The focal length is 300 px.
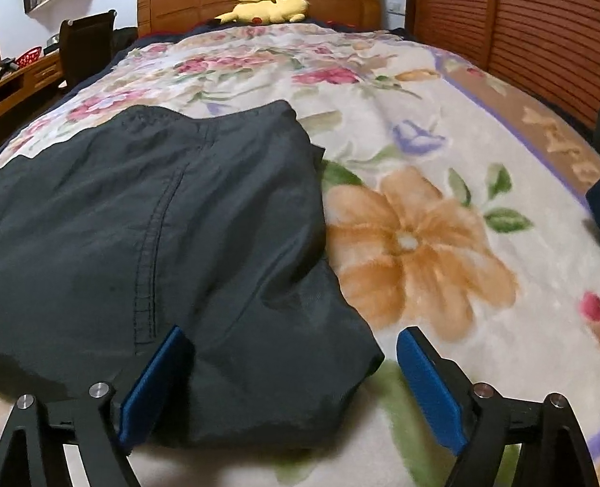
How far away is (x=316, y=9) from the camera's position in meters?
1.336

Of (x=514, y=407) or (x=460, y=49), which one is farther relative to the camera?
(x=460, y=49)

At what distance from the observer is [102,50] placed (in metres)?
1.039

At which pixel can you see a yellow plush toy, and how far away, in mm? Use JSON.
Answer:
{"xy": [268, 8], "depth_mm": 1232}

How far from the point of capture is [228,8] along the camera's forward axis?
1300 mm

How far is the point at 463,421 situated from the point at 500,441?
0.042ft

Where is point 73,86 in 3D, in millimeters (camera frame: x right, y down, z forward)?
(-1002, -699, 920)

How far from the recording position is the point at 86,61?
94.7 cm

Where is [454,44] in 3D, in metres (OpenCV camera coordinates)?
(0.569, -0.717, 0.811)

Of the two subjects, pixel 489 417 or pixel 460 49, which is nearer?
pixel 489 417

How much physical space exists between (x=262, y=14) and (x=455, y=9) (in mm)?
981

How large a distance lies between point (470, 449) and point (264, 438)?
73mm

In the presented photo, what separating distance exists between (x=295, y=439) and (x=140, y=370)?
60 mm

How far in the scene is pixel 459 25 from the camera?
746mm

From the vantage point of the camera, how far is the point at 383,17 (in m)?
1.421

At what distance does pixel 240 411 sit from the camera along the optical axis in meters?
0.097

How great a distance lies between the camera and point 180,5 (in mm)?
1255

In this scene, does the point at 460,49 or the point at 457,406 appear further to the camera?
the point at 460,49
